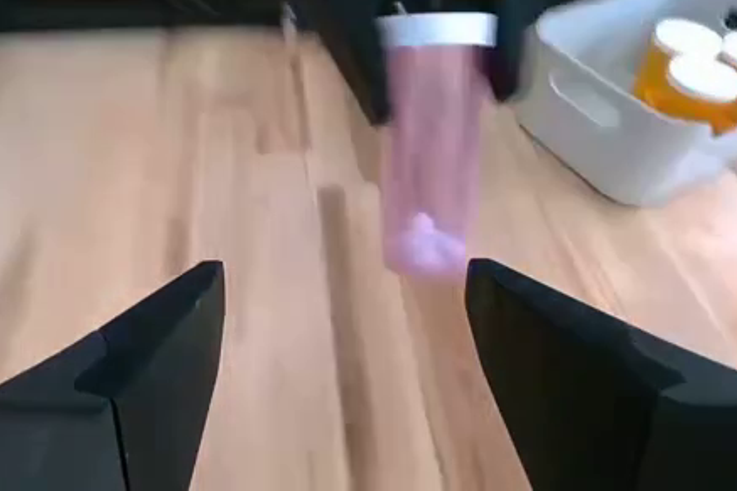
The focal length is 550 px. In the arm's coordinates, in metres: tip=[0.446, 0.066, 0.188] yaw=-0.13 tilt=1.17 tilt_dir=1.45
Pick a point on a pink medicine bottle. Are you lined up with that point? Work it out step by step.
Pink medicine bottle: pixel (435, 152)
Where the gripper would land if lowered straight down: below the image
Offset right in the image ≈ 0.023 m
Offset up in the image ≈ 0.038 m
Image right, in the arm's axes = (cos(yaw), sin(yaw)) = (cos(-0.13), sin(-0.13)) = (0.992, -0.130)
Image up, in the arm's axes = (-sin(yaw), cos(yaw)) = (0.130, 0.992)
Move = offset right × image right + offset up × image up = 0.023 × (0.992, -0.130) + 0.038 × (0.130, 0.992) = (0.028, 0.035) m
Target = tip + move = (0.446, 0.066) + (0.028, 0.035) = (0.474, 0.101) m
Length of the move = √(0.028² + 0.035²) = 0.045 m
Lined up (within 0.02 m)? 0.045 ≥ 0.02, so no
